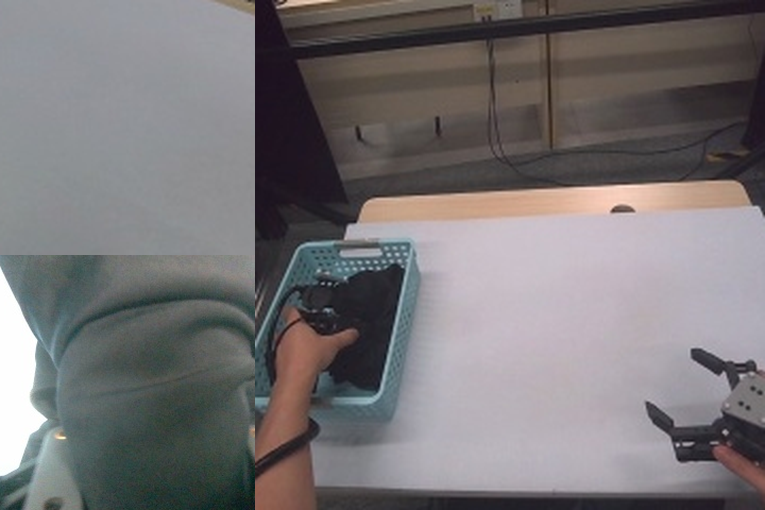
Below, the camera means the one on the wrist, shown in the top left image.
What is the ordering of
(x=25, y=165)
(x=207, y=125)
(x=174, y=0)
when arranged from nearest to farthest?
(x=25, y=165)
(x=207, y=125)
(x=174, y=0)

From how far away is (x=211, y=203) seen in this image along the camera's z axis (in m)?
0.24

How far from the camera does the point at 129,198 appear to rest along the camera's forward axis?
0.23m

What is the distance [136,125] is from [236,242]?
8.3cm

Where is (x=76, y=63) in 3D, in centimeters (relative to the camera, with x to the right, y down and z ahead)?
(-3.4, -4.3, 32.2)

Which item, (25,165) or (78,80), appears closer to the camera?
(25,165)

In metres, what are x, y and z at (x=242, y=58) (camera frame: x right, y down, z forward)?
(0.081, -0.051, 0.380)

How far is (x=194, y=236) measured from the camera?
22.0 centimetres

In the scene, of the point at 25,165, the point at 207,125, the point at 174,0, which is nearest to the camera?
the point at 25,165

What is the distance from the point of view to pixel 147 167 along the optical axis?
25.0 centimetres

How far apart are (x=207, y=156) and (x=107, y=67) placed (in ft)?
0.31

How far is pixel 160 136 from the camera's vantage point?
275 mm

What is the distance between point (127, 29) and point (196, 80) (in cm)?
7.9

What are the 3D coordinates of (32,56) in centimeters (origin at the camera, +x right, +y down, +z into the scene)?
(-6.4, -4.7, 31.8)

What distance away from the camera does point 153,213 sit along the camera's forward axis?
225mm

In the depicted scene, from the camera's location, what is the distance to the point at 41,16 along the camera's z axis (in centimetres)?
37.4

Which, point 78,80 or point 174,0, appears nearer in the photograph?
point 78,80

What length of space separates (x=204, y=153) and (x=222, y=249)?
2.50 inches

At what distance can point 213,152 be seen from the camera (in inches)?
10.82

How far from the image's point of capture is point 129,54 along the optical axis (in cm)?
35.0

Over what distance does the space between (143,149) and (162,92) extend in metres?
0.07

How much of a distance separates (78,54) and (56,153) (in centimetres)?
11.1
